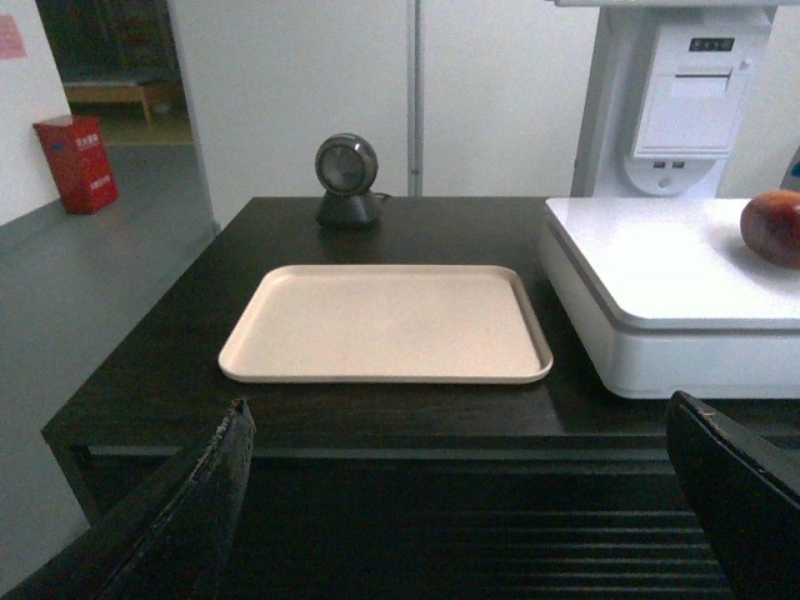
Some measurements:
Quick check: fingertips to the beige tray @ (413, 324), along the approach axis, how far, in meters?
0.364
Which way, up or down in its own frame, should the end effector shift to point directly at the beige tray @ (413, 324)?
down
